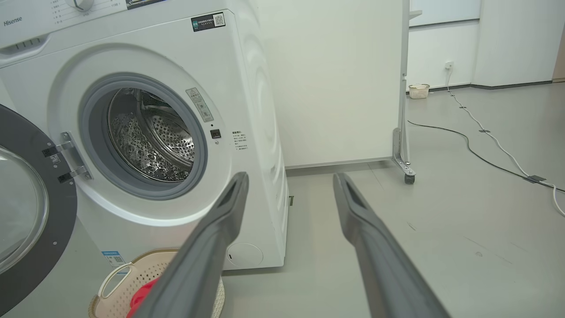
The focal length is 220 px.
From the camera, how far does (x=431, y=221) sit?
0.809m

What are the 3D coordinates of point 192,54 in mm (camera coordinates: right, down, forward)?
(-174, -246, 444)

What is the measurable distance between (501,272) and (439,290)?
0.201m

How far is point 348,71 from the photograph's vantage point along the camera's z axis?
1.010m

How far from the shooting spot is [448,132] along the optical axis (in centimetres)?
155.5

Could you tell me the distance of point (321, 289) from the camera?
640 millimetres

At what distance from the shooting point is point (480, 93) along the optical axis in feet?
7.858

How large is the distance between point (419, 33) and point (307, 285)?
3493 millimetres

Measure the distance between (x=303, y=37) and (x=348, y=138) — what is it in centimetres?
52.3

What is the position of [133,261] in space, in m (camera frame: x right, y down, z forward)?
(-0.436, 0.263, 0.651)

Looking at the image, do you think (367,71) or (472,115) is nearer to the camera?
(367,71)

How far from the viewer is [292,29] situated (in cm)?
95.7

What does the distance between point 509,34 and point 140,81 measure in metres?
3.628

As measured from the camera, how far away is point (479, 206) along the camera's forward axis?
82.9 centimetres

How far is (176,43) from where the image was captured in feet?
1.439

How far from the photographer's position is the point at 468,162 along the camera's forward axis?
3.692 ft

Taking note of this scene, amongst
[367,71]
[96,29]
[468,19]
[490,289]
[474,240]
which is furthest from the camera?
[468,19]

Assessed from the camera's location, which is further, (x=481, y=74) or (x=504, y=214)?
(x=481, y=74)

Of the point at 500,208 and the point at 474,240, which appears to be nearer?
the point at 474,240

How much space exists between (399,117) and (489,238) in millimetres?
643

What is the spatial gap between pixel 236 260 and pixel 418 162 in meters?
1.123

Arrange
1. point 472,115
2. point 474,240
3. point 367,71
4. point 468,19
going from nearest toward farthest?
point 474,240 < point 367,71 < point 472,115 < point 468,19

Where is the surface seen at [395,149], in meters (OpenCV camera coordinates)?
(0.628, -0.136, 1.151)
